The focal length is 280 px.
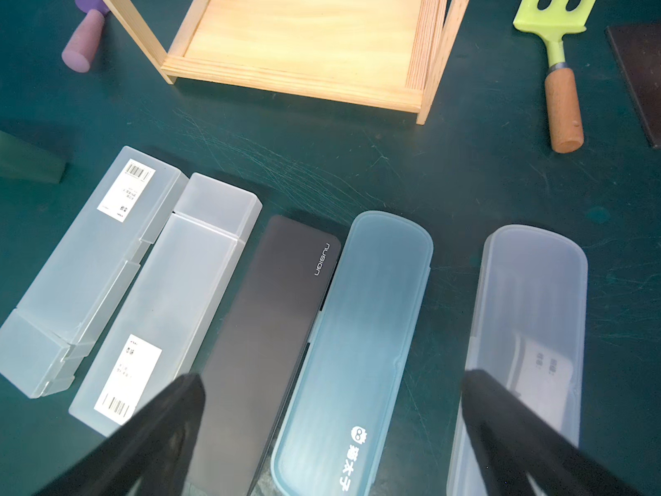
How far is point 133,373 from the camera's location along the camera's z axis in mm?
230

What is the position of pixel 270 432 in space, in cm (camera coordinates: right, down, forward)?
(-4.5, 12.9, 21.3)

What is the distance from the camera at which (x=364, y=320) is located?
23.6 centimetres

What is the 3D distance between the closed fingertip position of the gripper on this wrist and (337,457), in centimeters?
15.0

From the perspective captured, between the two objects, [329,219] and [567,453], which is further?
[329,219]

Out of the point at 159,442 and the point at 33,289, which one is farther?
the point at 33,289

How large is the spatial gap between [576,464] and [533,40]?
0.406 m

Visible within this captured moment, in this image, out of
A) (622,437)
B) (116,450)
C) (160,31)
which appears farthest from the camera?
(160,31)

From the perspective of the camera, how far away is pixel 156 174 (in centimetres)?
27.6

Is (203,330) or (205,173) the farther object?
(205,173)

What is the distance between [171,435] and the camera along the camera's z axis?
0.241 feet

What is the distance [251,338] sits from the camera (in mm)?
231

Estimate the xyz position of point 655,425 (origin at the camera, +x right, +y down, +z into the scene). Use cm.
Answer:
(24.5, 12.5, 22.0)

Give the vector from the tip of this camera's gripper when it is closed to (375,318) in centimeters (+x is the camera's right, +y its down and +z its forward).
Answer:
(3.9, 0.8, 13.9)

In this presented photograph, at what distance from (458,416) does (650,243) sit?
22.5cm

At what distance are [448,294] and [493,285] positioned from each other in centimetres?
3.7

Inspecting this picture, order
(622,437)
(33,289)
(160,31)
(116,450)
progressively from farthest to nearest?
(160,31) > (33,289) > (622,437) > (116,450)

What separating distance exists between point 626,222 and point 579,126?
3.66 inches

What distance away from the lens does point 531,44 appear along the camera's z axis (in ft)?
1.027

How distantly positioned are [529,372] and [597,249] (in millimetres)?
128

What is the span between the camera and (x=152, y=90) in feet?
1.086

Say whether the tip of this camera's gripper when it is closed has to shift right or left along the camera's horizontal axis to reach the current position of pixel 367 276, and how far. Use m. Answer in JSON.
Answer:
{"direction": "right", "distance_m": 0.033}

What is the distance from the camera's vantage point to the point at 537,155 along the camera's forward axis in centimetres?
27.9

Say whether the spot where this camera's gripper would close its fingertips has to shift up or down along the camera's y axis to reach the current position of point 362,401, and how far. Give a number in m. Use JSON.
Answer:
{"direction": "down", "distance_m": 0.063}

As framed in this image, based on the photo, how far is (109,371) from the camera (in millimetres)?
232

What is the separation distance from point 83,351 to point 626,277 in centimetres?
48.7

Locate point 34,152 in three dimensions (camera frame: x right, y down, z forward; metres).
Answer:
(-0.321, -0.096, 0.291)
